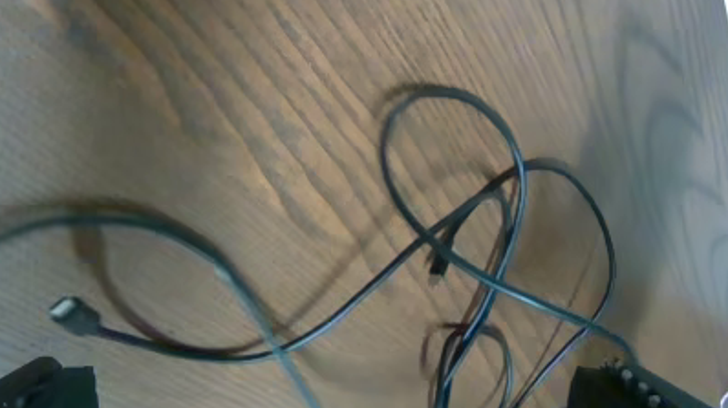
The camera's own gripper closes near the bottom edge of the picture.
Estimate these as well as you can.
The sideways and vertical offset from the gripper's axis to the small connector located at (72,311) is 11.5 centimeters to the left and 9.3 centimeters down.
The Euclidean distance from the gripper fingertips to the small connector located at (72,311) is 20.2 centimeters.
